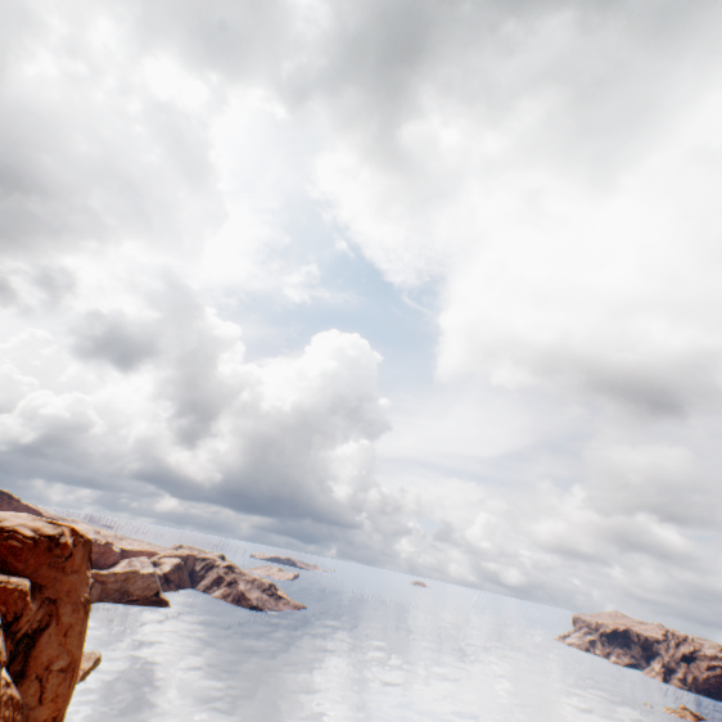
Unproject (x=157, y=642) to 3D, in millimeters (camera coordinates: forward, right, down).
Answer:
(78482, -38190, 52178)

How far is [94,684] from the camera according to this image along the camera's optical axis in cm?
5708

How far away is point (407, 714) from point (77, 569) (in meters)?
57.1

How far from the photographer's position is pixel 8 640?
1331 inches

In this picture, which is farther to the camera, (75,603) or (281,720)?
(281,720)

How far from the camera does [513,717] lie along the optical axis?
3104 inches

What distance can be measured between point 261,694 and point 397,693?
2745 cm

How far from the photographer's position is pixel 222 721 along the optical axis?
54523mm

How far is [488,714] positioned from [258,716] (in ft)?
145

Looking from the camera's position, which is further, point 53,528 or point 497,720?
point 497,720

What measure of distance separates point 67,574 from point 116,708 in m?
22.7

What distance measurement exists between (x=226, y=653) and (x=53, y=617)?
51.2 meters

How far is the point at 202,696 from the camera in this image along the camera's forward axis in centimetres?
6024

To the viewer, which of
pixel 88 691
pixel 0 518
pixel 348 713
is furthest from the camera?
pixel 348 713

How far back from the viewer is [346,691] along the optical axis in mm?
74021

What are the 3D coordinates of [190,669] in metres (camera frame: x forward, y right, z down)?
(68.98, -27.95, 50.01)

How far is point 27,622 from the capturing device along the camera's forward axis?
3568 cm

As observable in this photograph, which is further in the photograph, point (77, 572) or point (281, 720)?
point (281, 720)

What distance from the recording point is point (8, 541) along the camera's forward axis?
38101 mm

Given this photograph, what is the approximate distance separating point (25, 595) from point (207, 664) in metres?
48.8

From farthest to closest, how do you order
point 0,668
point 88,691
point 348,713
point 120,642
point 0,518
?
point 120,642, point 348,713, point 88,691, point 0,518, point 0,668

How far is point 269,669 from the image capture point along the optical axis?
252ft

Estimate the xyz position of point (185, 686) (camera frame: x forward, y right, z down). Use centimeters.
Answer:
(6240, -2600, 4761)
